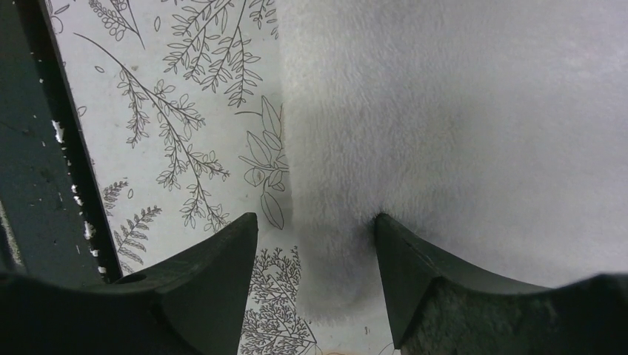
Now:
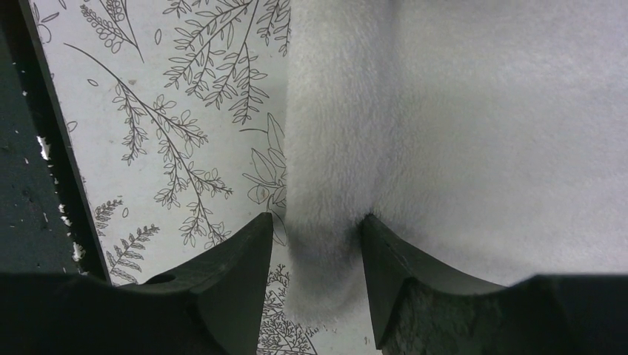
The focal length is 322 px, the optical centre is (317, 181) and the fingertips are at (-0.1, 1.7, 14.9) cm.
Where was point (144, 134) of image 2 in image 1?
[146, 118]
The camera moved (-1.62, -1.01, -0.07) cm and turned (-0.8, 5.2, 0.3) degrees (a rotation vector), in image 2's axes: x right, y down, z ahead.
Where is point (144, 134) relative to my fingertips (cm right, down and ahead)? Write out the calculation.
Same point in image 1: (146, 118)
Lens distortion: small
Corrected for the turn = (146, 118) rotated by (0.8, -5.2, -0.3) degrees = (106, 111)
Disparity in x = 106 - 144 = -38 px
Pixels from centre = 106 - 317 = -211 px
Depth = (focal length * move right - pixels from centre * move ahead) / disparity = (322 * (-1.62) - (-211) * (-0.07)) / (-38) = (-521.64 - 14.77) / (-38) = -536.41 / (-38) = 14.1 cm
Right of the camera = (x - centre x) * depth / focal length = (144 - 317) * 14.1 / 322 = -7.6 cm
Down from the camera = (y - centre y) * depth / focal length = (134 - 181) * 14.1 / 322 = -2.1 cm
From the fingertips = (right, down, depth) - fingertips = (-7.6, -2.1, 14.1) - (-0.1, 1.7, 14.9) = (-7.5, -3.8, -0.8) cm
Between the fingers? no
